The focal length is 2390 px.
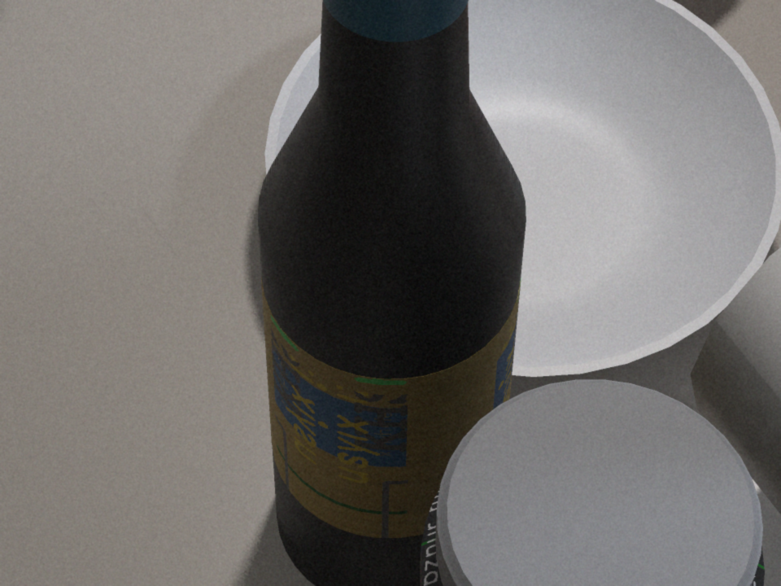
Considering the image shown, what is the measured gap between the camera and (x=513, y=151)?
712mm

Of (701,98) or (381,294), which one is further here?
(701,98)

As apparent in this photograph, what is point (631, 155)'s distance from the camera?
28.02 inches

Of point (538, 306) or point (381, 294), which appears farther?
point (538, 306)

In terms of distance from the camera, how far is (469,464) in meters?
0.48

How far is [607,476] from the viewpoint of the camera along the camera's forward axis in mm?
480

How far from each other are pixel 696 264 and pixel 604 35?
0.272ft

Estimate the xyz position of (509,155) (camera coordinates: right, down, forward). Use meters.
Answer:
(0.035, -0.041, 0.711)

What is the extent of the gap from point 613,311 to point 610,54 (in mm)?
87

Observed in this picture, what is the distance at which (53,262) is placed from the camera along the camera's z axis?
693 mm

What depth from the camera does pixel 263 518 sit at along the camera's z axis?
25.46 inches

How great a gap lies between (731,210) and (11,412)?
21.1 cm

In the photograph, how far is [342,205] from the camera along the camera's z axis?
0.50 metres

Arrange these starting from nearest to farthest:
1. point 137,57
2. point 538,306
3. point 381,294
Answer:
point 381,294 → point 538,306 → point 137,57

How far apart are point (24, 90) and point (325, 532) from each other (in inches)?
7.76

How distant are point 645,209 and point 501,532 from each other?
24.4 centimetres

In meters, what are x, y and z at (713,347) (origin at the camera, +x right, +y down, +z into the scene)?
(0.074, 0.013, 0.549)

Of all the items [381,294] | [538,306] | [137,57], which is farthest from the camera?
[137,57]

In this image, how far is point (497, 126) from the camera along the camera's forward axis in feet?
2.35

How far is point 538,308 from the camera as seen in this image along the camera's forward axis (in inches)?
26.80

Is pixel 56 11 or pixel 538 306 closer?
pixel 538 306

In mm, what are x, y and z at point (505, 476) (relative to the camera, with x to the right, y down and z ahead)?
(23, 37, 480)
